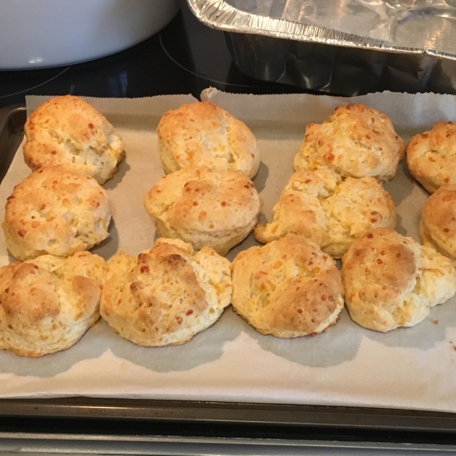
Question: Camera distance of the baked good at (328, 210)? Tell me briefly.
Answer: The camera is 16.1 inches from the baked good at (328, 210).

Question: Camera distance of the point at (254, 161)? Tell me briefly.
Answer: The camera is 17.0 inches from the point at (254, 161).

Question: Camera distance of the point at (251, 52)? Tell me briefly.
Answer: The camera is 18.4 inches from the point at (251, 52).

Question: Camera distance of the point at (112, 145)? Tell me briefly.
Answer: The camera is 17.5 inches from the point at (112, 145).

Question: Camera distance of the point at (440, 154)? Tell me briefly.
Answer: The camera is 16.9 inches from the point at (440, 154).

Question: What's the length of the vector from the point at (112, 145) to the baked good at (328, 210)? Tell me briefly.
Answer: Straight line: 5.8 inches.

Question: how far is the point at (254, 161) from the point at (251, 52) in real life
Tell me briefly.
Answer: Roughly 3.4 inches.

